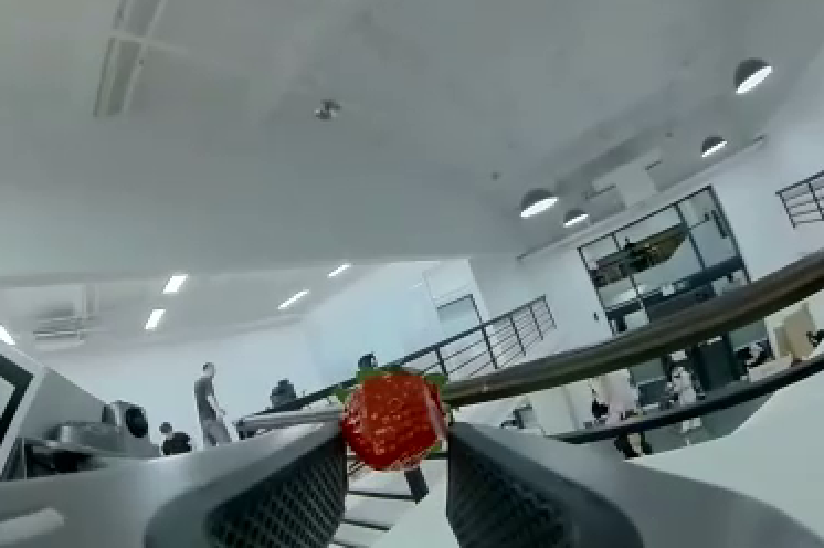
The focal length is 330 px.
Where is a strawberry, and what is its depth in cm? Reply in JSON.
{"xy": [392, 414], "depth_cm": 9.4}
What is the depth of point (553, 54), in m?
3.416
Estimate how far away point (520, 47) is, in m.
3.250
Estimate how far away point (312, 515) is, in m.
0.078
